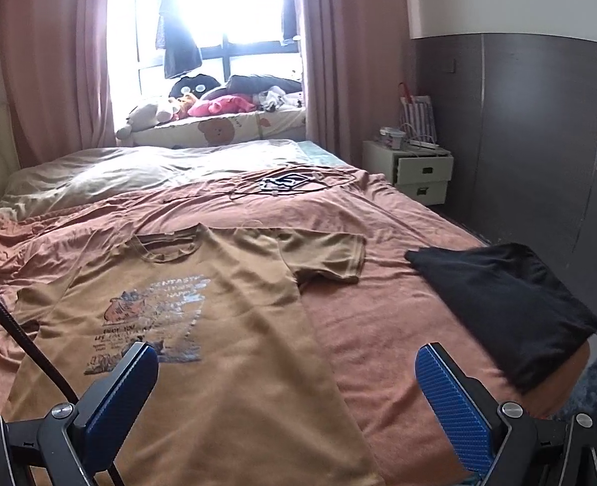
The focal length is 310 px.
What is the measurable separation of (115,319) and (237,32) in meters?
2.206

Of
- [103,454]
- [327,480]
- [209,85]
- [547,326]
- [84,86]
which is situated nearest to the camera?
[103,454]

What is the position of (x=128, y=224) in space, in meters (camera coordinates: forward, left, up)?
(0.741, 0.451, 0.054)

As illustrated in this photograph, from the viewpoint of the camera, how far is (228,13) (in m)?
1.725

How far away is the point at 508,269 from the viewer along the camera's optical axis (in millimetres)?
469

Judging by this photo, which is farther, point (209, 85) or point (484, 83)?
point (209, 85)

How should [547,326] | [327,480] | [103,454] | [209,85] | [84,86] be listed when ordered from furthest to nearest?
[209,85] → [84,86] → [547,326] → [327,480] → [103,454]

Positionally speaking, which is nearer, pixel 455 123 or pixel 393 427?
pixel 393 427

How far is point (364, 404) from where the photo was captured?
0.973 ft

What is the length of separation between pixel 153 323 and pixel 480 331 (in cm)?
47.7

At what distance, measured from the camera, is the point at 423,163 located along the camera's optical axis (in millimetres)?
1460

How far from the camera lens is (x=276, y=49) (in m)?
2.023

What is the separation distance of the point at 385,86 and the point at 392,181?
2.134 feet

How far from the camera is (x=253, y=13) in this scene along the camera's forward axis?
5.771ft

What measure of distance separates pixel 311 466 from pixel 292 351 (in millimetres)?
151

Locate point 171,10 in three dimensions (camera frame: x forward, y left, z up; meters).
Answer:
(1.337, 0.721, 1.382)

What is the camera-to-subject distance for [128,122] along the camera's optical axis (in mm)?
1356

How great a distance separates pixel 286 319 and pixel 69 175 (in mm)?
1294

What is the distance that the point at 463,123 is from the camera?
4.675 ft

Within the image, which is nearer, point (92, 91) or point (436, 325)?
point (436, 325)

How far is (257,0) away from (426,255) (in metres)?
2.159

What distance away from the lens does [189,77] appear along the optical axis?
181.9 centimetres

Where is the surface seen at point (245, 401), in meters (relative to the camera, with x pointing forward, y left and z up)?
(0.311, 0.058, -0.176)
